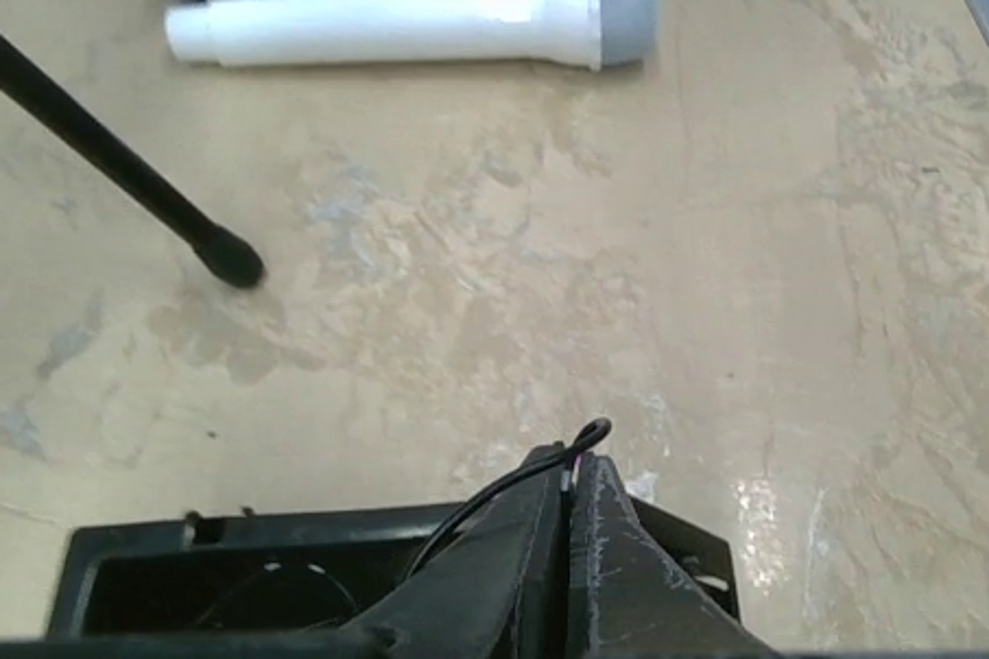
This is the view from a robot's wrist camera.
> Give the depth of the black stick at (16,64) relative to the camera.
261 millimetres
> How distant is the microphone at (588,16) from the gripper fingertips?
309 millimetres
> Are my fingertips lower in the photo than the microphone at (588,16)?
yes
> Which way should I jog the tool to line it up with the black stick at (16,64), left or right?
left
